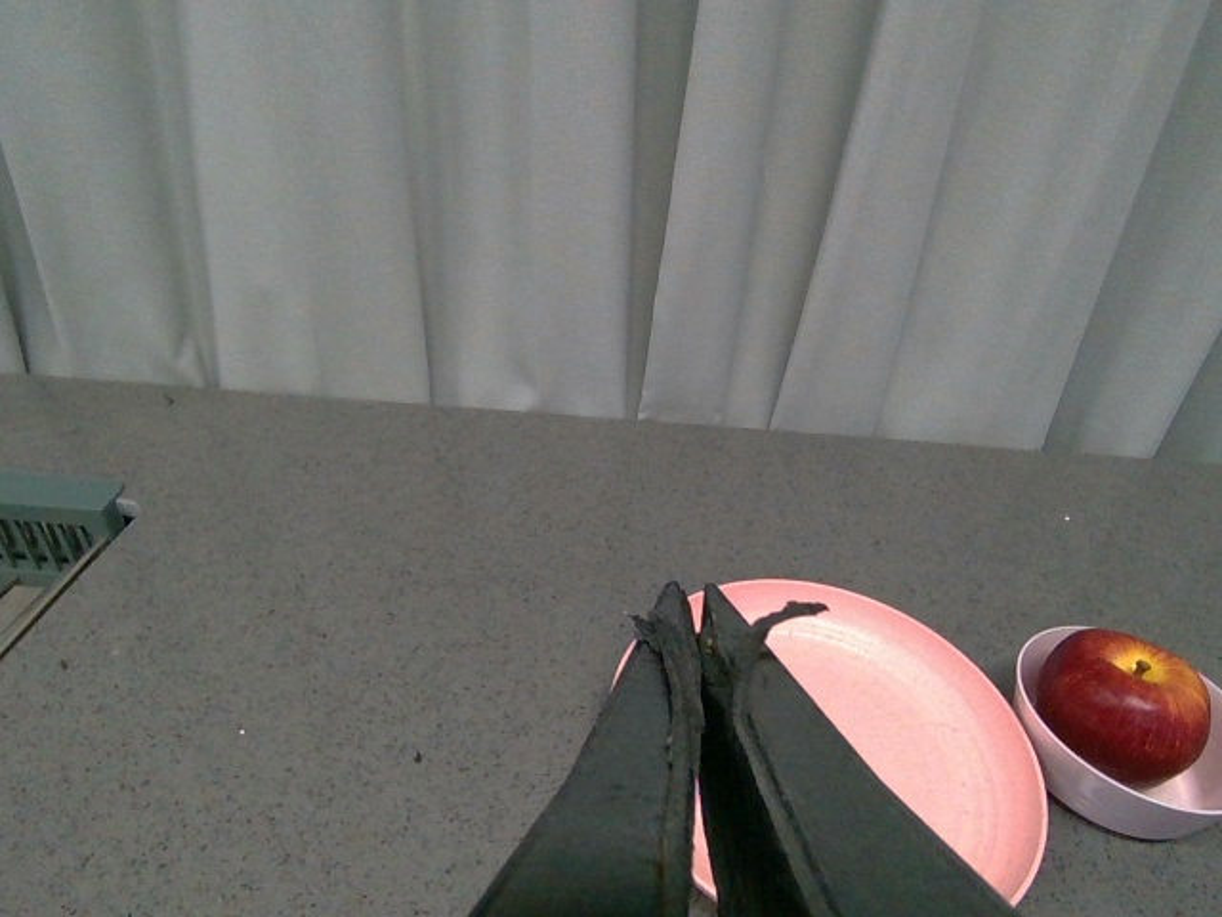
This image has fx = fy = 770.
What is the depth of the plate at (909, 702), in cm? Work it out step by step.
Actual size ≈ 19.7 cm
Edge pixels: (786, 580), (1045, 840)
Size in pixels = √((1045 - 786)² + (840 - 580)²) = 367 px
Depth = focal length × actual size / size in pixels = 770 × 19.7 / 367 = 41.3 cm
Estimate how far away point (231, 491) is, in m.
0.59
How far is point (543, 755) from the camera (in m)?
0.41
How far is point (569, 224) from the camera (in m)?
0.63
